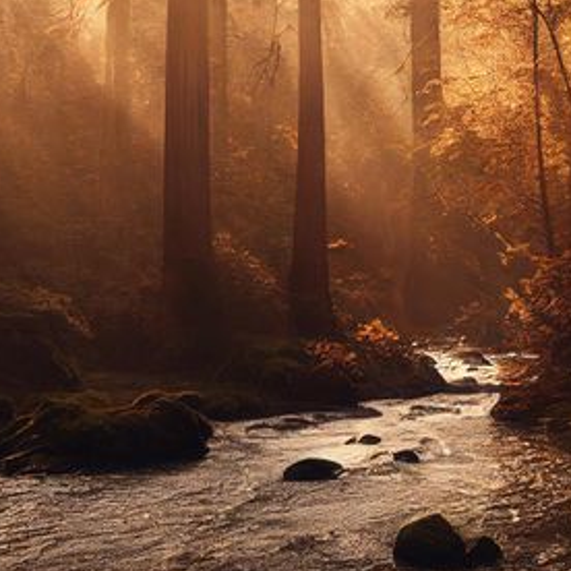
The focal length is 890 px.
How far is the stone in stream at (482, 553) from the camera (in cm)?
577.3
